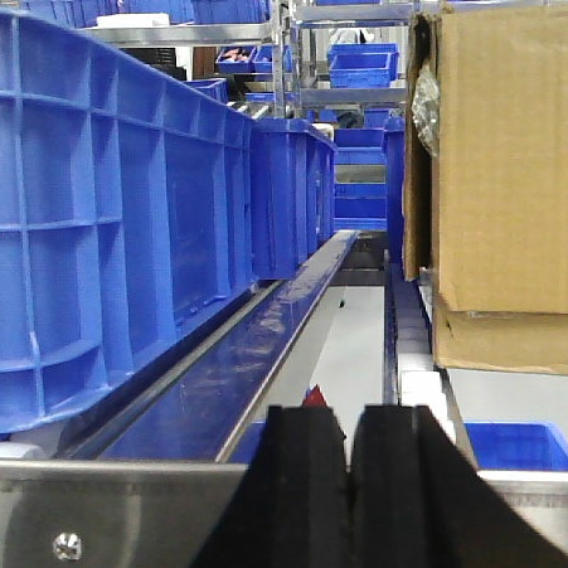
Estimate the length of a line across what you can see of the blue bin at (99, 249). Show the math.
True size ~ 16.1 cm
Endpoints: (99, 43), (99, 399)
Size in the image = 399 - 43 = 356 px
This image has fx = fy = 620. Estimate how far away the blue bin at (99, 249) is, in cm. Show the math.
Depth = focal length * true size / size in the image = 620 * 16.1 / 356 = 28.0 cm
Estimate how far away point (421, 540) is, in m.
0.079
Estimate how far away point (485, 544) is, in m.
0.074
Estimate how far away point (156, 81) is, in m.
0.349
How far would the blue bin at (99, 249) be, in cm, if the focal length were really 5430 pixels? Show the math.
Depth = focal length * true size / size in the image = 5430 * 16.1 / 356 = 245.6 cm
